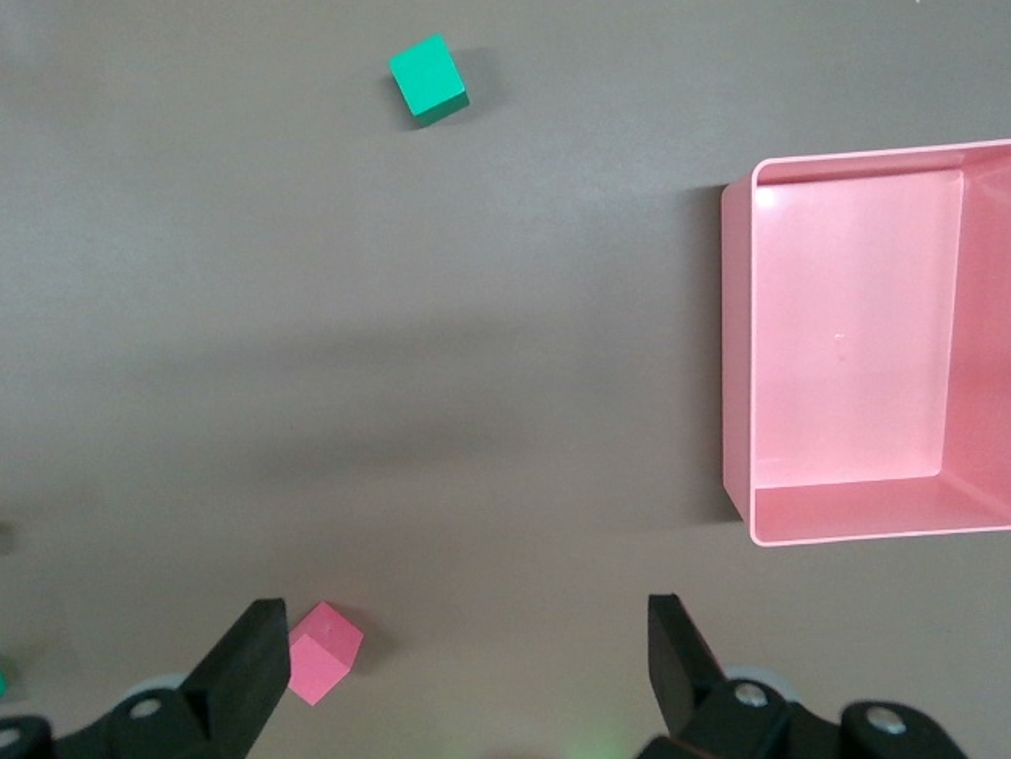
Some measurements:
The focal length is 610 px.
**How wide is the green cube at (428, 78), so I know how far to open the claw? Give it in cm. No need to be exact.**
5 cm

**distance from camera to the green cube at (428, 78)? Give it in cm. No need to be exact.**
50 cm

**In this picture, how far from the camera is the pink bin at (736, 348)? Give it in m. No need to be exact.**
0.55 m

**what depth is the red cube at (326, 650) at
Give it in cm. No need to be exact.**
60 cm

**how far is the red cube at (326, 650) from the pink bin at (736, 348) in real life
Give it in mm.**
488 mm

